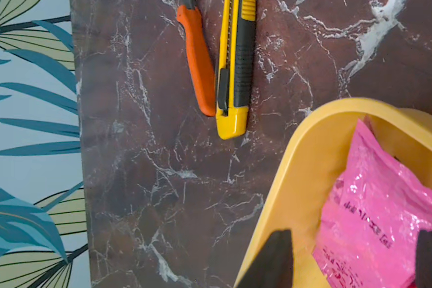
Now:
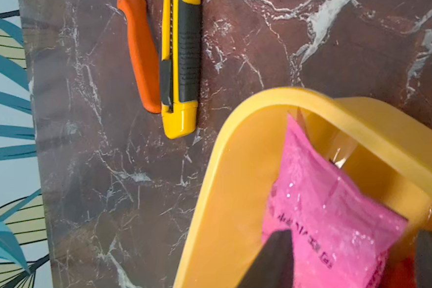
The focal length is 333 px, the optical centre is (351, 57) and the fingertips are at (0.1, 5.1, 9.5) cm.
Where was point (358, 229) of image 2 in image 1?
[416, 214]
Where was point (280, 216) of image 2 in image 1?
[345, 204]
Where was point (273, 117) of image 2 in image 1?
[341, 122]
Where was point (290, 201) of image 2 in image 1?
[355, 191]
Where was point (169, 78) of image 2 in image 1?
[226, 84]
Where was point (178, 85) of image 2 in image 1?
[234, 91]
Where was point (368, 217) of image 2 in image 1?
[424, 205]
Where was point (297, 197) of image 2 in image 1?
[363, 188]
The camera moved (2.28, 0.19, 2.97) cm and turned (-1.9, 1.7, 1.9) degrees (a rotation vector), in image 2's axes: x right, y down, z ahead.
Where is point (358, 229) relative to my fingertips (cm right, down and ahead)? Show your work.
Match in image 1: (416, 214)
Lens distortion: small
Without the rotation = (416, 214) rotated by (1.9, -1.7, -1.9) degrees = (410, 198)
Shift in x = 410 - 358 = 52 px
Pixels from centre = 410 - 351 = 59 px
Depth = (focal length · move right - pixels from centre · move ahead) / shift = (333 · 2.28 - 59 · 2.97) / 52 = (759.24 - 175.23) / 52 = 584.01 / 52 = 11.2 cm
Right of the camera ≈ 0.2 cm
Down from the camera ≈ 5.4 cm
Offset = (right, down, depth) - fingertips = (0.2, 5.4, 11.2) - (0.1, 5.1, 9.5) = (0.1, 0.3, 1.7) cm
Is that point where the fingertips would close? maybe
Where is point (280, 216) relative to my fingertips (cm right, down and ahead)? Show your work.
Match in image 1: (345, 204)
Lens distortion: small
Without the rotation = (345, 204) rotated by (1.9, -1.7, -1.9) degrees = (340, 191)
Shift in x = 340 - 280 = 60 px
Pixels from centre = 340 - 351 = -11 px
Depth = (focal length · move right - pixels from centre · move ahead) / shift = (333 · 2.28 - (-11) · 2.97) / 60 = (759.24 - (-32.67)) / 60 = 791.91 / 60 = 13.2 cm
Right of the camera ≈ -2.8 cm
Down from the camera ≈ 5.9 cm
Offset = (right, down, depth) - fingertips = (-2.8, 5.9, 13.2) - (0.1, 5.1, 9.5) = (-2.9, 0.8, 3.7) cm
Is that point where the fingertips would close? no
